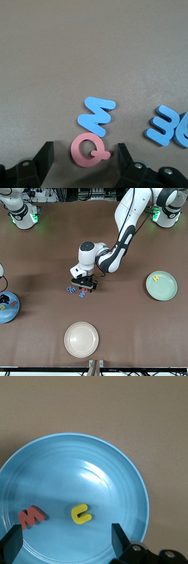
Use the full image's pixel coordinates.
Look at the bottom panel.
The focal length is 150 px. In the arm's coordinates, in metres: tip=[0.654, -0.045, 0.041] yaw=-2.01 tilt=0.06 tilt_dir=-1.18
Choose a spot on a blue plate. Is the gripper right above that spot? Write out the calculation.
Blue plate: pixel (115, 474)
Where the gripper would land: (67, 512)
Offset right in the picture: about 0.064 m
Offset up in the picture: about 0.052 m
Picture right, in the arm's axes = (cos(yaw), sin(yaw)) = (cos(-2.01), sin(-2.01)) = (-0.425, -0.905)
Picture up, in the arm's axes = (-sin(yaw), cos(yaw)) = (0.905, -0.425)
Move = offset right * picture right + offset up * picture up = 0.064 * (-0.425, -0.905) + 0.052 * (0.905, -0.425) = (0.020, -0.080) m
Goal = tip + move = (0.654, -0.045) + (0.020, -0.080) = (0.674, -0.125) m
Length of the move = sqrt(0.020^2 + (-0.080)^2) = 0.082 m
Lined up (within 0.02 m)? 0.082 >= 0.02, so no
